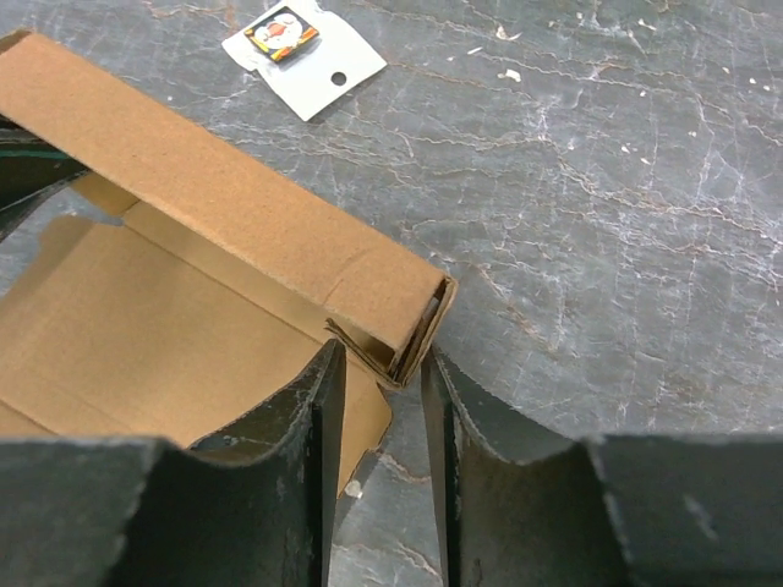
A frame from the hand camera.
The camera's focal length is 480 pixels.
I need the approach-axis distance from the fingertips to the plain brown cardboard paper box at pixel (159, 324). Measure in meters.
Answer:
0.035 m
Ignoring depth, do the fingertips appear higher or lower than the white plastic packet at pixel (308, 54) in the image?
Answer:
lower
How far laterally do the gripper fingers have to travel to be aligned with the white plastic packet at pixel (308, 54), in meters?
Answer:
left: 0.034 m
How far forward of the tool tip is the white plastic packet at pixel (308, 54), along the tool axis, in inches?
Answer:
5.9 in
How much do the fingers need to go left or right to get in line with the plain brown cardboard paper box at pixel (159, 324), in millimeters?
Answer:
left: 92 mm
